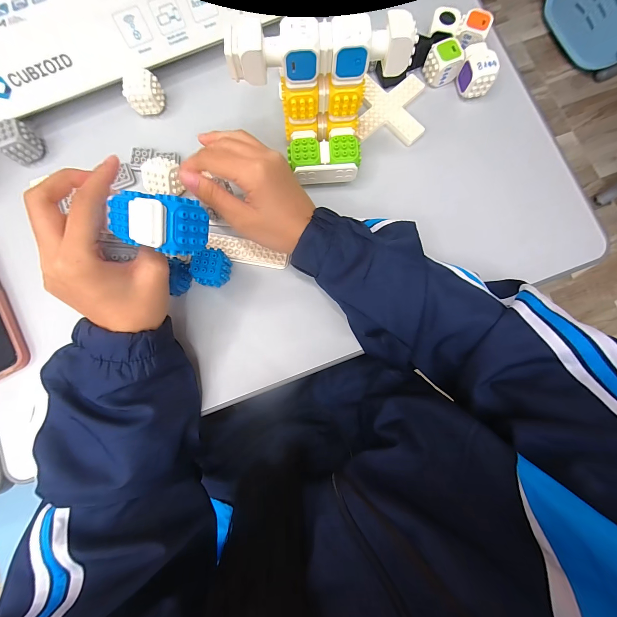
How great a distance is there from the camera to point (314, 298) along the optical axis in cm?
31.5

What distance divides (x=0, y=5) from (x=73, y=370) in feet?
1.252

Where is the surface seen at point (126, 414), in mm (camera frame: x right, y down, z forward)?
(-152, 88, 237)

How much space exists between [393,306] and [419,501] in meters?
0.149

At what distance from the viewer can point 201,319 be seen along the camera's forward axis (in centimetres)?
31.1

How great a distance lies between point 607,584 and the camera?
138 mm

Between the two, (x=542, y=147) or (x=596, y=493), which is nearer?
(x=596, y=493)

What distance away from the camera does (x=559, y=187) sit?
0.327m

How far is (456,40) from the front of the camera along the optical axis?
0.317m

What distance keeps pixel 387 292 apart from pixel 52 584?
0.367 metres

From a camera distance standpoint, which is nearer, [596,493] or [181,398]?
[596,493]

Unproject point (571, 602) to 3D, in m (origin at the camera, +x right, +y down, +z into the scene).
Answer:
(0.138, 0.154, 0.149)

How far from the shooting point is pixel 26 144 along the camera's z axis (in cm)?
31.4

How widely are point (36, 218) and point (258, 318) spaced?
0.190 meters

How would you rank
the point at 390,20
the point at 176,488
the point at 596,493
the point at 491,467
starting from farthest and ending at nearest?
the point at 176,488
the point at 390,20
the point at 491,467
the point at 596,493

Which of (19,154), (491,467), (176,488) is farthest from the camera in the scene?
(19,154)

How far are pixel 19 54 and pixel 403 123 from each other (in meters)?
0.408

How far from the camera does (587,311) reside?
3.018 ft

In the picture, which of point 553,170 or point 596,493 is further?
point 553,170

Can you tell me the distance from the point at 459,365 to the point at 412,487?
0.117 meters

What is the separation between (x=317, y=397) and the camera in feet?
1.246

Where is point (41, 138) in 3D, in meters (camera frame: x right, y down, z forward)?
(-0.317, -0.202, 0.338)

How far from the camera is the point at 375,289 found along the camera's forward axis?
0.247 meters
